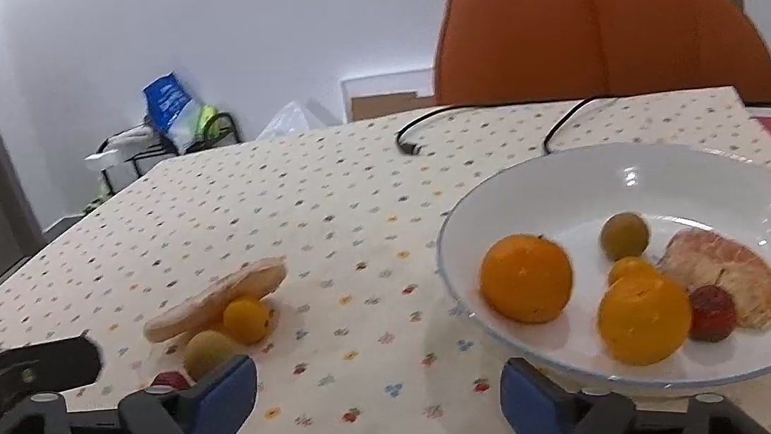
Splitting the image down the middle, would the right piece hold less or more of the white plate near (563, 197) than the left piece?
More.
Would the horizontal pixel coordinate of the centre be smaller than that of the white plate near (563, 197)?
Yes.
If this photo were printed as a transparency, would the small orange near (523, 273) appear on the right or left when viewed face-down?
Left.
